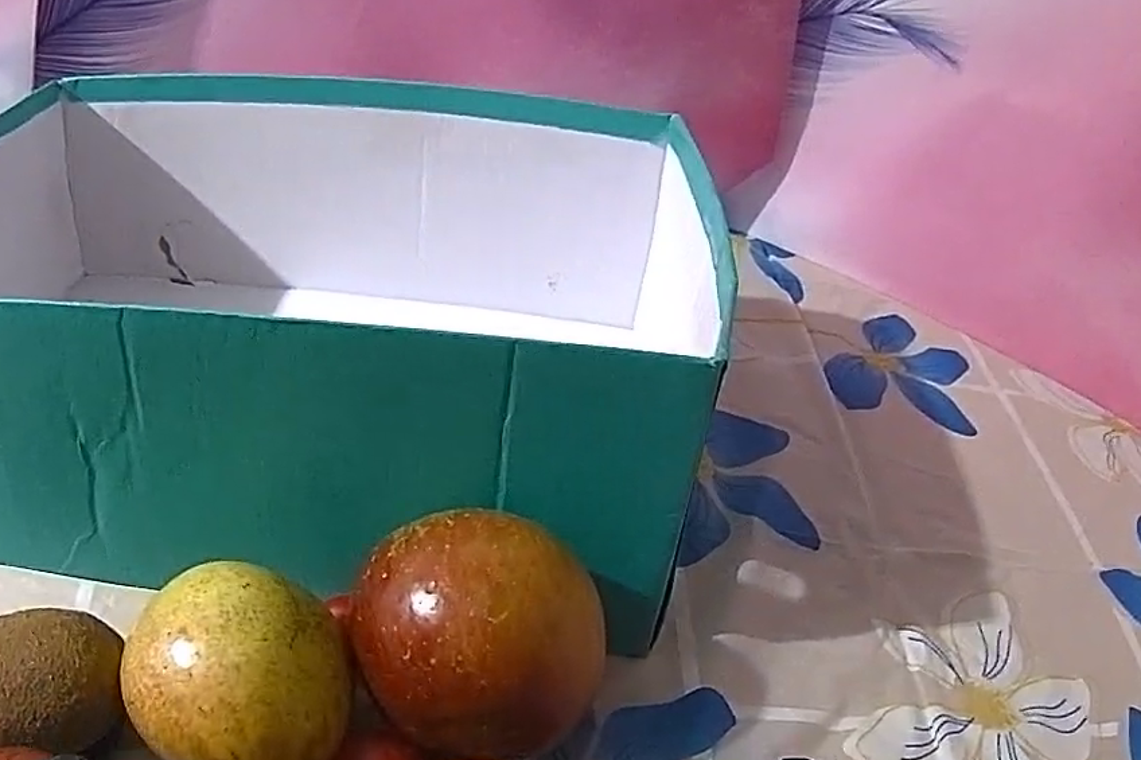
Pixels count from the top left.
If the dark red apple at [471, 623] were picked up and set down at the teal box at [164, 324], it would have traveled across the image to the left.
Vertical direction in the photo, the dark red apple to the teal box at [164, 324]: up.
